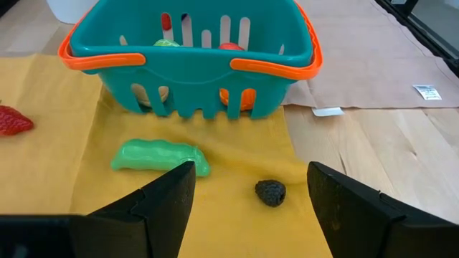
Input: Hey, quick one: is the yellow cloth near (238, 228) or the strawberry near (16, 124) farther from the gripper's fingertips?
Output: the strawberry
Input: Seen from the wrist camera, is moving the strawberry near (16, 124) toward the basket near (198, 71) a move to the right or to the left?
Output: right
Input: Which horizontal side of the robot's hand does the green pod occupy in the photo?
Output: left
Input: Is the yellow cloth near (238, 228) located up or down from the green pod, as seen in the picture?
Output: down
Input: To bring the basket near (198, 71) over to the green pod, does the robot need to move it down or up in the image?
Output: down
